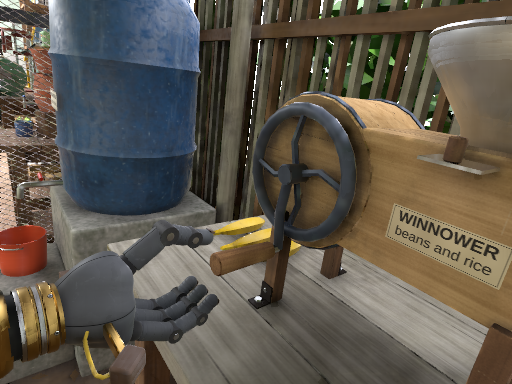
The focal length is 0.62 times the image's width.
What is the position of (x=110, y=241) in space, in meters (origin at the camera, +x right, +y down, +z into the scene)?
(-0.503, 0.171, 1.117)

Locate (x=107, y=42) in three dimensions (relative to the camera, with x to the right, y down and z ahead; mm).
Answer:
(-445, -448, 969)

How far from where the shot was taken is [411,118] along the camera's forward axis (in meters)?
0.462

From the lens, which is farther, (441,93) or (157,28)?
(157,28)

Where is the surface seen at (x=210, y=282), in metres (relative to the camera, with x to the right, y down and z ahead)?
(-0.079, 0.157, 0.559)

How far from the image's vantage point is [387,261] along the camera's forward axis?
1.182ft

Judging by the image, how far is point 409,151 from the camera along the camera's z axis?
0.328 metres

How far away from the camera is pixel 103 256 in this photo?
0.299m

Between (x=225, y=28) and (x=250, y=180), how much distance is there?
0.678 metres

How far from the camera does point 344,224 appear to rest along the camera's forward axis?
1.313 ft

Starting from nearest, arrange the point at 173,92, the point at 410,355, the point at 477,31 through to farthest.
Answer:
the point at 477,31
the point at 410,355
the point at 173,92

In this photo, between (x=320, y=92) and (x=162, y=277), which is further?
(x=162, y=277)

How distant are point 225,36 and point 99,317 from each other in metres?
1.400

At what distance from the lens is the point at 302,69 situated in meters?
1.124

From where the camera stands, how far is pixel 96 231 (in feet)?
3.532

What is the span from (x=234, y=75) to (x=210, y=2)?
1.905ft

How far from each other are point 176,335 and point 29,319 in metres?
0.145

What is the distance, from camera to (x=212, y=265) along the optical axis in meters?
0.407

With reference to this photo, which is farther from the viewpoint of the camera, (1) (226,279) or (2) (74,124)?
(2) (74,124)

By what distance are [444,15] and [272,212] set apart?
2.116 ft

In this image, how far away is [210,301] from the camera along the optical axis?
376mm

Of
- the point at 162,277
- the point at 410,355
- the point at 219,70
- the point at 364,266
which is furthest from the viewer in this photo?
the point at 219,70

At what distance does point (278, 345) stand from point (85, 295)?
270mm
